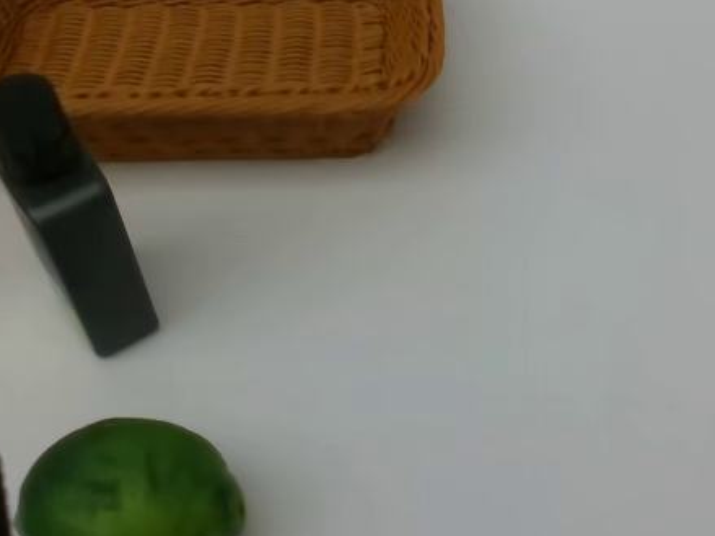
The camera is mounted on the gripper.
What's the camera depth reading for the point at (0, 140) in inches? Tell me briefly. Looks like 15.1 in.
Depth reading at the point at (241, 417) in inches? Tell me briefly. 17.4 in from the camera.
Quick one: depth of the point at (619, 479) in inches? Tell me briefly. Somewhere near 16.2 in.
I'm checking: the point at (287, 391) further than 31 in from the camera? no
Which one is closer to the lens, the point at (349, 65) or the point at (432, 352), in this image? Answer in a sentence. It looks like the point at (432, 352) is nearer.
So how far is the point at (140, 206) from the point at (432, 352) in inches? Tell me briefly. Roughly 7.4 in in a straight line.
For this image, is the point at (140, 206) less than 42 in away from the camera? yes
